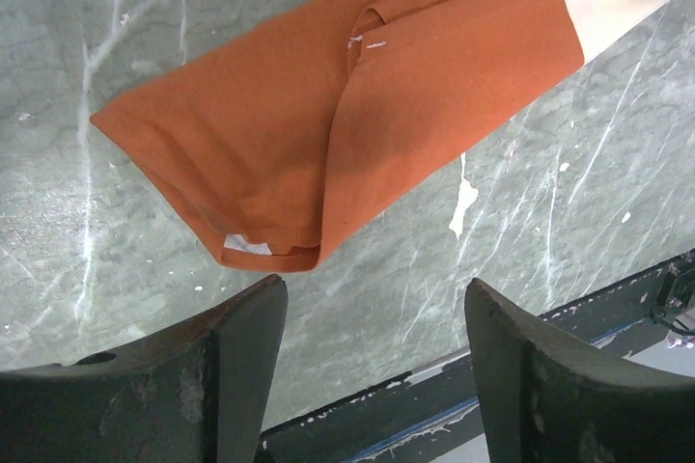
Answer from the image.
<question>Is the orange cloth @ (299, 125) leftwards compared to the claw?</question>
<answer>Yes</answer>
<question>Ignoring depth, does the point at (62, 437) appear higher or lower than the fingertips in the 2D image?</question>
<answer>Lower</answer>
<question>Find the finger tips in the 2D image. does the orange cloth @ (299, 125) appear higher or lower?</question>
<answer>Higher</answer>
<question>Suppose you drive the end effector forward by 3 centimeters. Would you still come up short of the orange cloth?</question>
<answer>Yes</answer>
